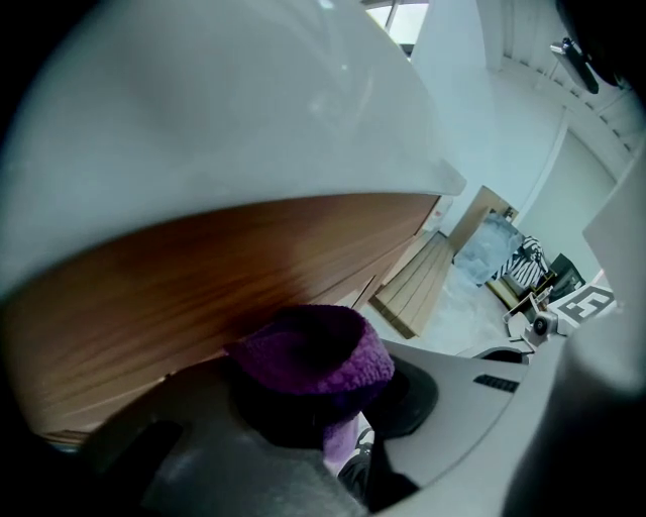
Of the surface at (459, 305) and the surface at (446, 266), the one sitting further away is the surface at (446, 266).
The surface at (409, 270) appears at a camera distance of 1.11 m.
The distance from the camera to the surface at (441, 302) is 1.12 m.
